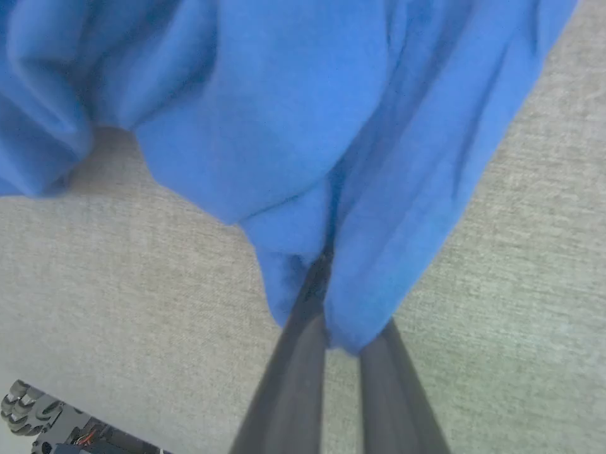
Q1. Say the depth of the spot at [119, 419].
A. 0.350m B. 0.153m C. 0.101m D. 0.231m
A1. B. 0.153m

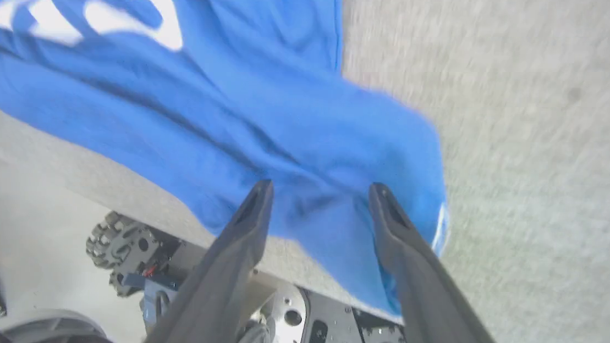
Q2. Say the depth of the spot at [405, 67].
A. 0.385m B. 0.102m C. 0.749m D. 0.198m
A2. B. 0.102m

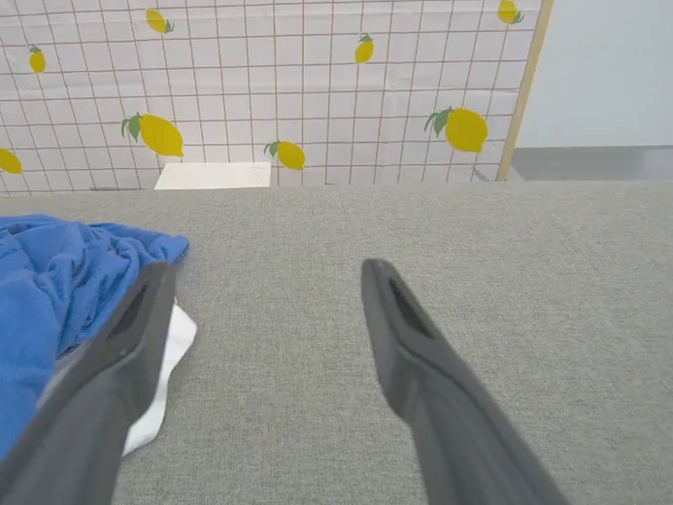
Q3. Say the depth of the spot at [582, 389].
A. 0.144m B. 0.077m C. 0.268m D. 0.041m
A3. C. 0.268m

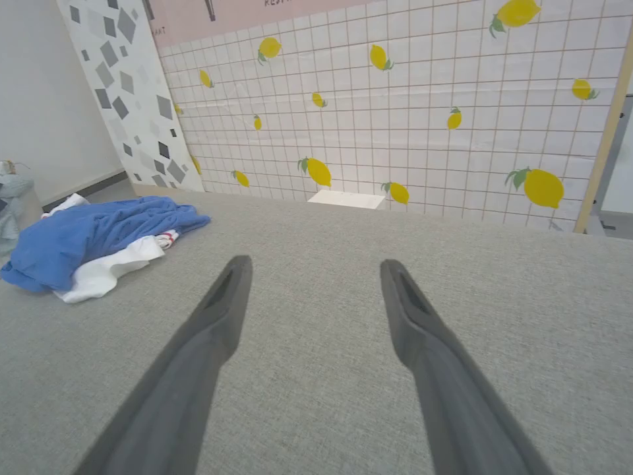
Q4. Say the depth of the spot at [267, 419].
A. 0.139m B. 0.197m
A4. B. 0.197m

